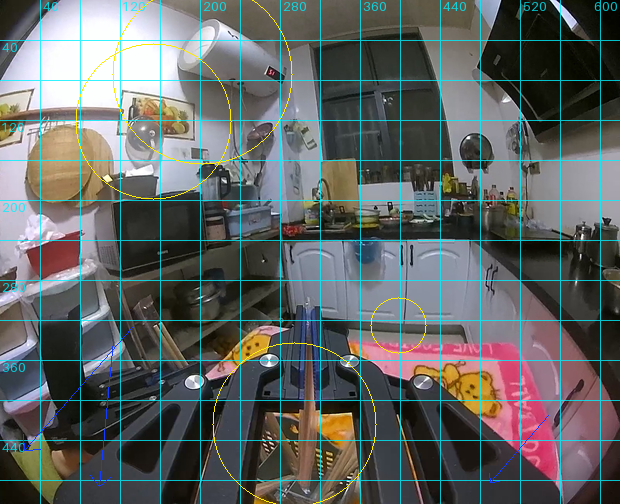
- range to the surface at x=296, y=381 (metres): 0.074
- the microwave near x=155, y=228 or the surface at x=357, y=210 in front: microwave near x=155, y=228
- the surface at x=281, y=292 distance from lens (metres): 1.759
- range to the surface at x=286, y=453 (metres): 0.237
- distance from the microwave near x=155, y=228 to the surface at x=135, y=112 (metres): 0.823
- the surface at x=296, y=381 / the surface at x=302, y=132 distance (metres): 2.246
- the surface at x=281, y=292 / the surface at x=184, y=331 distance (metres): 0.855
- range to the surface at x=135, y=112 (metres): 0.904
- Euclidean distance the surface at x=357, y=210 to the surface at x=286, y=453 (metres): 1.748
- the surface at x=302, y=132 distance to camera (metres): 1.991
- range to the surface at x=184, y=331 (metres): 1.011
